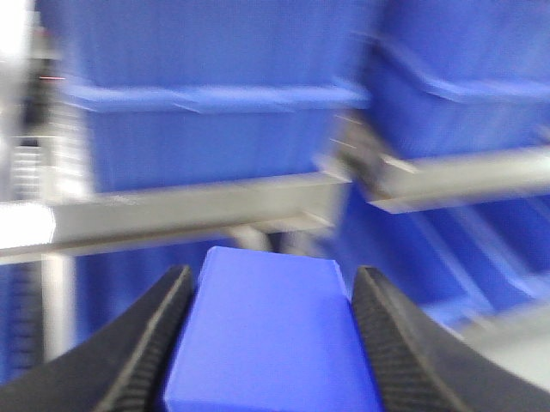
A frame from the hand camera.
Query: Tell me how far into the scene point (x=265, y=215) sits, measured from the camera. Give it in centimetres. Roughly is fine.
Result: About 71 centimetres.
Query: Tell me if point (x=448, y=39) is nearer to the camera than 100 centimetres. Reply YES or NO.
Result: YES
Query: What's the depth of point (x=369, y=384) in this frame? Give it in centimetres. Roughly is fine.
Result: About 7 centimetres.
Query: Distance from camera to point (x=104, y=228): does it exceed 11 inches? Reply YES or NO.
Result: YES
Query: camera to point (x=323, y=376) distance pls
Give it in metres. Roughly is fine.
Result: Depth: 0.07 metres.
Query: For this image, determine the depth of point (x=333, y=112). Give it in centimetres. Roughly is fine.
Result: Roughly 63 centimetres.
